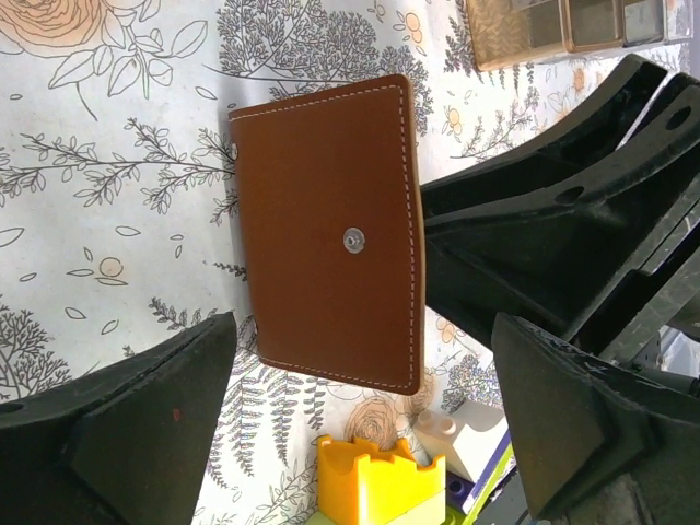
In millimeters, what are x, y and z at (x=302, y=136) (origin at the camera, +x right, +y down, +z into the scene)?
(-17, -46, 172)

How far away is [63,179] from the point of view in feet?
0.527

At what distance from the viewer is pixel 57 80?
0.158 metres

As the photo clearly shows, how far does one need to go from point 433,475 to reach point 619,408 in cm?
19.5

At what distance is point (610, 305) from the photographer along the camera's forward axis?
6.08 inches

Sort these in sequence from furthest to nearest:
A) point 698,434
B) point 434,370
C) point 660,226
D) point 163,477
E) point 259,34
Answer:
point 434,370 → point 259,34 → point 660,226 → point 163,477 → point 698,434

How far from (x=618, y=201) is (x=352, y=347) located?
0.101 meters

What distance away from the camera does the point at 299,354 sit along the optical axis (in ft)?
0.627

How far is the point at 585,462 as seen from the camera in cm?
8.2

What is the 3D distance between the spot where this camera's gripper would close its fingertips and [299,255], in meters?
0.047

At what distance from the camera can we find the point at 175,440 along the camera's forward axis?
0.335 ft

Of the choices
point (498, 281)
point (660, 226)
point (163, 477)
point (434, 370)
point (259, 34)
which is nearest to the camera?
point (163, 477)

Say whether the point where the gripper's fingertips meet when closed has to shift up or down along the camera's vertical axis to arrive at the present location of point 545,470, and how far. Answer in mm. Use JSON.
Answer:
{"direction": "down", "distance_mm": 26}

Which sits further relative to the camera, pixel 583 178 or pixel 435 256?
pixel 435 256

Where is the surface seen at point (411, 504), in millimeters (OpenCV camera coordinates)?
(32, 124, 237)

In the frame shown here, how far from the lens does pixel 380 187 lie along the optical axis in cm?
15.8

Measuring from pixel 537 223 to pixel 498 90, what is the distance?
20.3 cm

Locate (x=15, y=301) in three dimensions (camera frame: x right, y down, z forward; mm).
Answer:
(-107, 12, 154)

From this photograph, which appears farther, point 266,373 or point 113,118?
point 266,373

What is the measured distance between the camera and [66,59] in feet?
0.522

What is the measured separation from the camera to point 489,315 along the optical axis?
0.559 feet

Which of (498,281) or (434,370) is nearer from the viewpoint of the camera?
(498,281)

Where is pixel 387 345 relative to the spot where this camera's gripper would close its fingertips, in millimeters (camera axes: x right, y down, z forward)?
(8, 9, 17)

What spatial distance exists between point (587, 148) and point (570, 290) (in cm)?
5.6

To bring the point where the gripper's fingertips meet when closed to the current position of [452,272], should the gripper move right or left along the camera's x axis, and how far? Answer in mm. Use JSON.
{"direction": "right", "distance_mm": 32}

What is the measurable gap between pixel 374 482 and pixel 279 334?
0.286 feet

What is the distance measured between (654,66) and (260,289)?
0.166 meters
